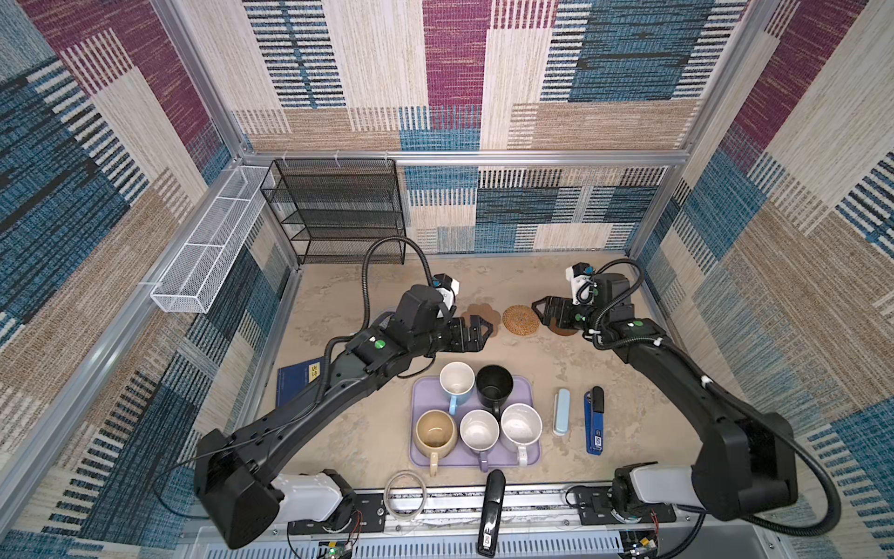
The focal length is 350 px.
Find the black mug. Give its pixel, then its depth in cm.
(494, 382), 87.2 cm
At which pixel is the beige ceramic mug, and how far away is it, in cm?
(436, 431), 85.0 cm
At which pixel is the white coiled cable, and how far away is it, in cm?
(399, 472), 78.8 cm
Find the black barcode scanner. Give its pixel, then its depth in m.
(494, 487), 0.729 m
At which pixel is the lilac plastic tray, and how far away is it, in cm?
(455, 421), 79.7 cm
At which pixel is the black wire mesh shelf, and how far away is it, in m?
(332, 211), 1.121 m
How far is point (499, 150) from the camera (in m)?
0.968
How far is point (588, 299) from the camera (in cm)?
75.4
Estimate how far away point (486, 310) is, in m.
1.089
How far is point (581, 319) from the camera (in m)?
0.735
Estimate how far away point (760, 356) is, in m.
0.759
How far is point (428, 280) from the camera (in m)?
0.644
